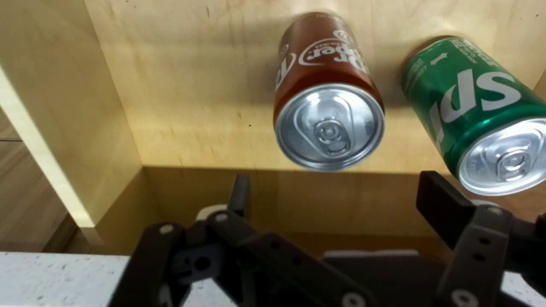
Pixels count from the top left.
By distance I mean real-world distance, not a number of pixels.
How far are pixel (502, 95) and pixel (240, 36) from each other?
16.9 cm

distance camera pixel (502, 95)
16.0 cm

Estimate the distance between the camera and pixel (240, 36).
23.1 cm

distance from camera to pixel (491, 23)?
21.8 cm

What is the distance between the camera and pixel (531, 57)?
23.3 cm

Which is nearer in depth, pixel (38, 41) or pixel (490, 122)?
pixel (490, 122)

